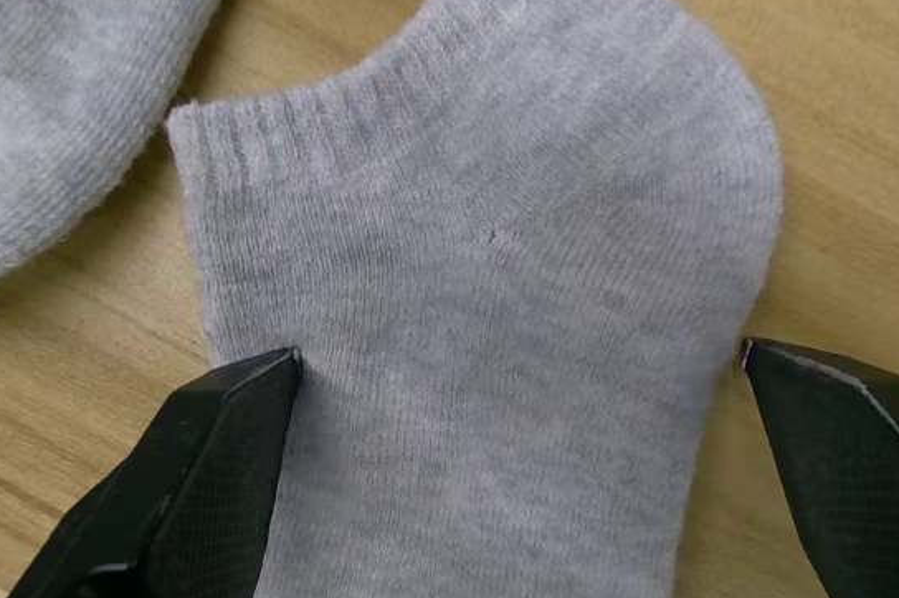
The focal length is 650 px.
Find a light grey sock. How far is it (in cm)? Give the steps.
Position in the image: (506, 225)
Opposite edges: (209, 337), (761, 280)
Span in the image = sqrt((761 - 209)^2 + (337 - 280)^2) = 555 px
Actual span: about 8.5 cm
Depth = focal length * actual span / span in the image = 650 * 8.5 / 555 = 10.0 cm
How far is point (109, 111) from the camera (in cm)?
9.2
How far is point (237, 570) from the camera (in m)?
0.076
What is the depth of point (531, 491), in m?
0.098
